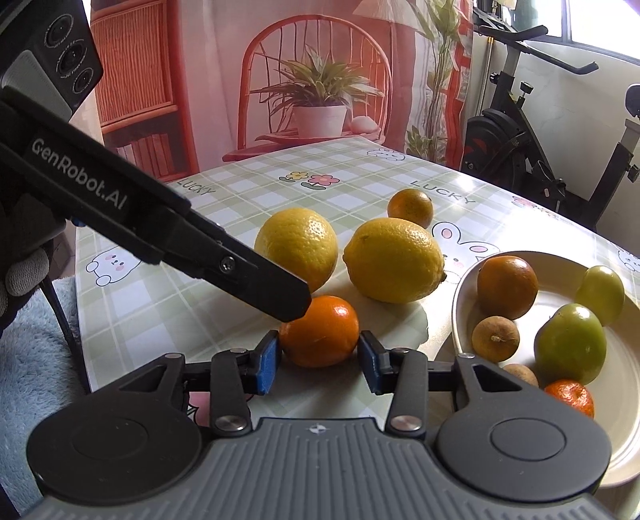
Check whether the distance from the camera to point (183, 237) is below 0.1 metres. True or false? True
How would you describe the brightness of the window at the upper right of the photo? The window appears very bright and overexposed.
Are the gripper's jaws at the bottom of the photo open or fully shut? The gripper's jaws are open.
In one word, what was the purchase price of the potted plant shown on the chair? Unknown
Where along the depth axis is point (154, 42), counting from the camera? 0.428 metres
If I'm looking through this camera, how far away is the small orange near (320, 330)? 0.126 metres
